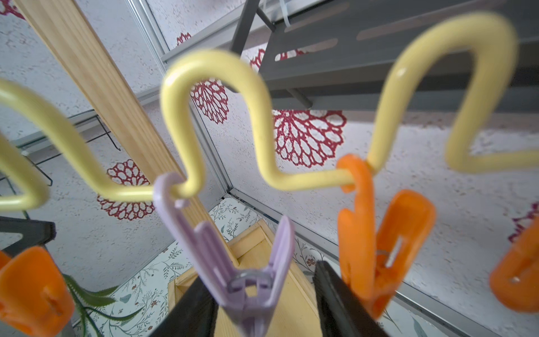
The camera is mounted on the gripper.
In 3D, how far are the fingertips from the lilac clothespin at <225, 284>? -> 3.1 centimetres
